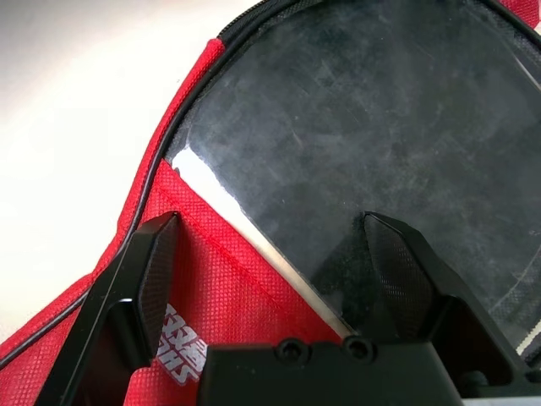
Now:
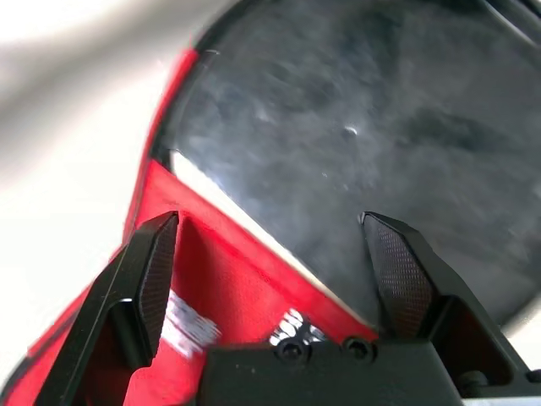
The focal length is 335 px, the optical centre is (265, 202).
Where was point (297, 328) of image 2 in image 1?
hidden
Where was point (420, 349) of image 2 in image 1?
on the gripper
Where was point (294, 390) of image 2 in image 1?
on the gripper
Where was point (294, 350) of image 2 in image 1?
on the gripper
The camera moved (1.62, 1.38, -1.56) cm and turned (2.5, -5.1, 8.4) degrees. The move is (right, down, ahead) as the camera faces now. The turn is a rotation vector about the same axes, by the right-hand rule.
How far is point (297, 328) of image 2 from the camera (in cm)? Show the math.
Same point in image 1: hidden, so can't triangulate
Depth by eye ~ 14.6 cm
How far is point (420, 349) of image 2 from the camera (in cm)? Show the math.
Same point in image 1: it moves with the camera, so can't triangulate
Depth by eye ~ 6.5 cm
